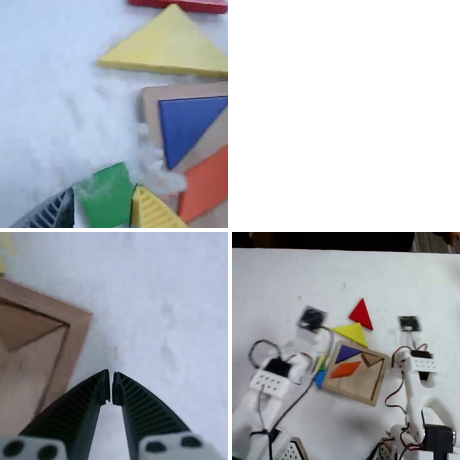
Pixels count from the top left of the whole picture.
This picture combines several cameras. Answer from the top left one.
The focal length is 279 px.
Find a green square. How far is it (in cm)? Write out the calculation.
Location: (106, 196)
Opposite edges: (98, 171), (119, 225)
Apparent size = √((119 - 98)² + (225 - 171)²) = 58 px
Physical size ≈ 3.4 cm
Distance from the camera = focal length · physical size / apparent size = 279 · 3.4 / 58 = 16.4 cm
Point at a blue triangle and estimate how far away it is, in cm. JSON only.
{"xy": [187, 123], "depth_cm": 17.3}
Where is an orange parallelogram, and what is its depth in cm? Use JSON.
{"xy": [214, 178], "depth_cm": 17.2}
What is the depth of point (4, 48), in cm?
18.7
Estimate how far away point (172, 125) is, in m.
0.173
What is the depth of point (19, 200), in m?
0.179
